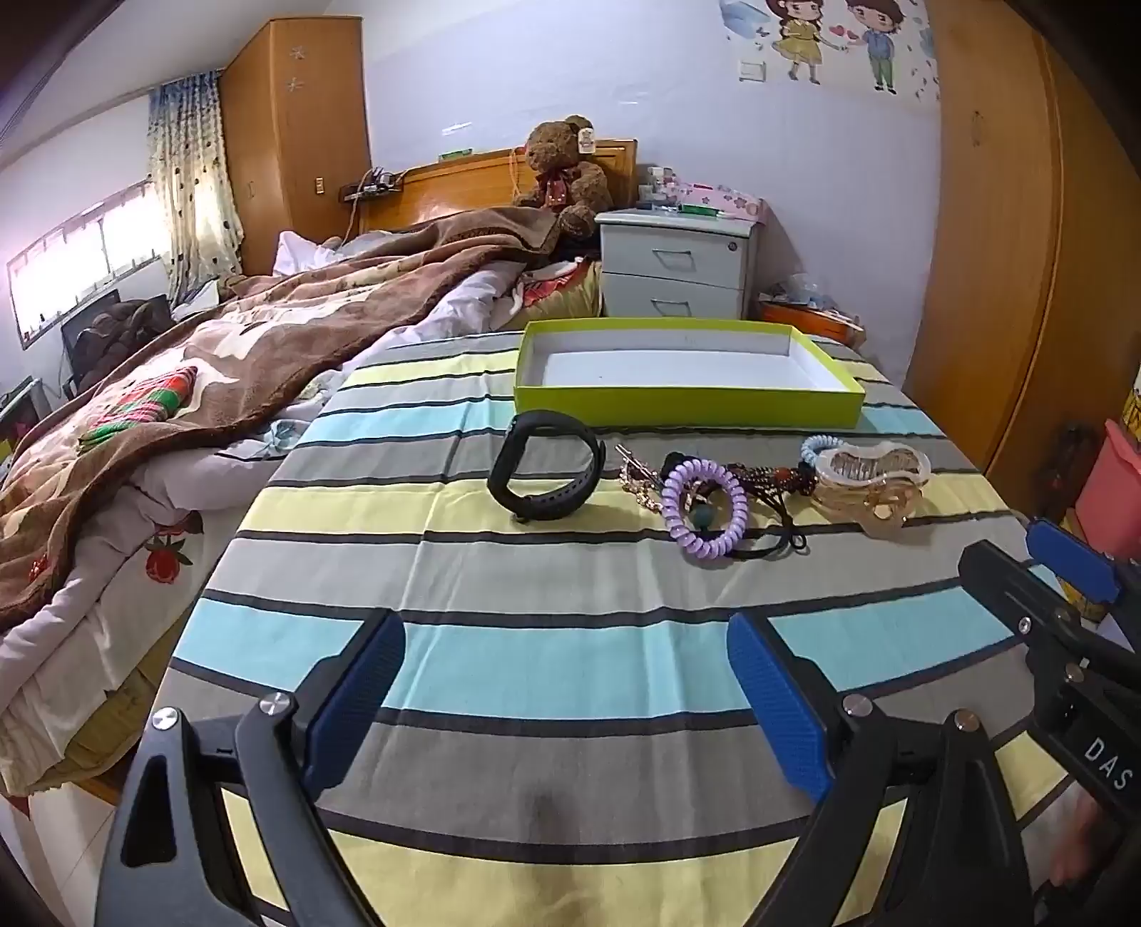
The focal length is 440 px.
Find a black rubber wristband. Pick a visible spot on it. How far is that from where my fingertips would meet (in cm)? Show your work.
Where the fingertips would meet: at (563, 604), depth ≈ 13.1 cm
Black rubber wristband: at (536, 423), depth ≈ 21.2 cm
Forward = object depth − fingertip depth = 21.2 − 13.1 = 8.1 cm
Right of the fingertips ≈ -1.3 cm
Down from the fingertips ≈ -6.8 cm
Total distance = √(forward² + right² + down²) = √(8.1² + (-1.3)² + (-6.8)²) = 10.7 cm
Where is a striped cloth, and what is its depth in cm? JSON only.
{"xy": [564, 754], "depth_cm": 14.4}
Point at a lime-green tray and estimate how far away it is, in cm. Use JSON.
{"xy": [604, 371], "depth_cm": 38.0}
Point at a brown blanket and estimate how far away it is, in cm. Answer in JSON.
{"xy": [255, 349], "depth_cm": 67.3}
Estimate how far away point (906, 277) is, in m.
1.008
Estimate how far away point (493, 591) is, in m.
0.207
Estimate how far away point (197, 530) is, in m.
0.421
